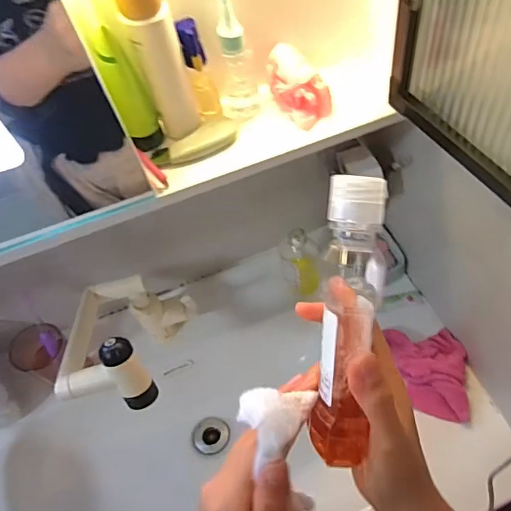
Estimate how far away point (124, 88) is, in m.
0.423
